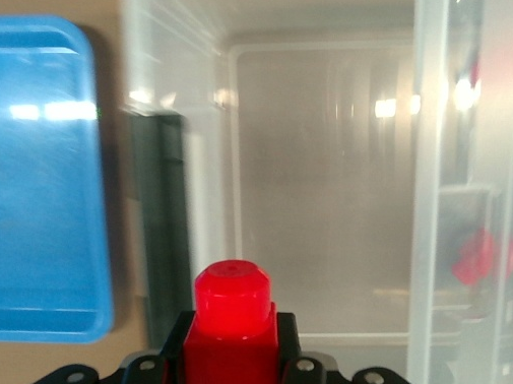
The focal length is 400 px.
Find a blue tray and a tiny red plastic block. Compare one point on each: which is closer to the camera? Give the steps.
Blue tray: pixel (20, 273), depth ≈ 43.9 cm
Tiny red plastic block: pixel (231, 344), depth ≈ 12.2 cm
Compare the depths: 12.2 < 43.9
Closer to the camera: tiny red plastic block
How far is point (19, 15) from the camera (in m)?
0.384
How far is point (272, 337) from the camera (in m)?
0.126
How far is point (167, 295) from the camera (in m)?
0.248
